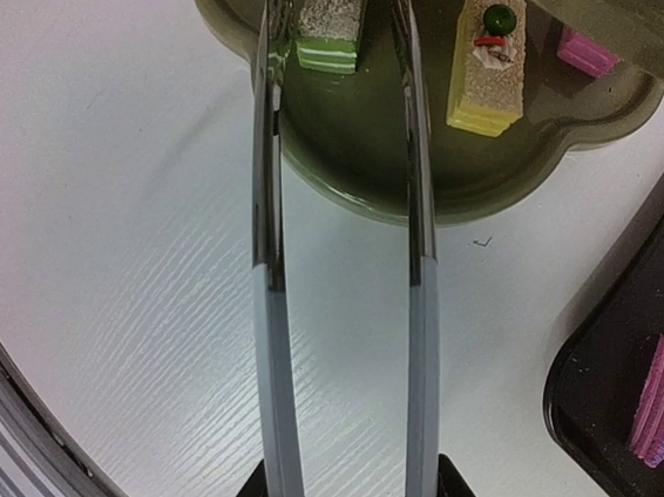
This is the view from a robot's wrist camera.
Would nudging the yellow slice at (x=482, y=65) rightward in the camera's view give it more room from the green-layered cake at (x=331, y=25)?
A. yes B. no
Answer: A
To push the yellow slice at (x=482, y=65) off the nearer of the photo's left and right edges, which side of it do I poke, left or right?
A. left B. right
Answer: A
